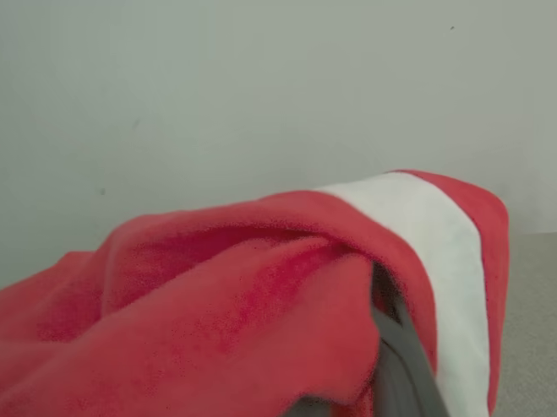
**Could you check if the surface at (19, 7) is closer to the camera than 0.9 metres? Write 1 for yes and 0 for no.**
1

**What is the distance between the camera and the surface at (239, 73) (m)? Round it. Reply in plain English.**
It's about 0.46 metres away.

**From where this photo was taken, how far away is the surface at (467, 148) (m)? Round it. Reply in plain English.**
About 0.60 metres.

**Tell me the distance from the viewpoint to the surface at (136, 80). [m] Round it. Reply in plain English.**
The depth is 0.44 metres.

**Could you estimate how far the surface at (479, 117) is from the camera (m)? Round it. Reply in plain English.**
That's 0.57 metres.

**The surface at (523, 136) — depth (m)? Round it. Reply in plain English.**
It's 0.61 metres away.

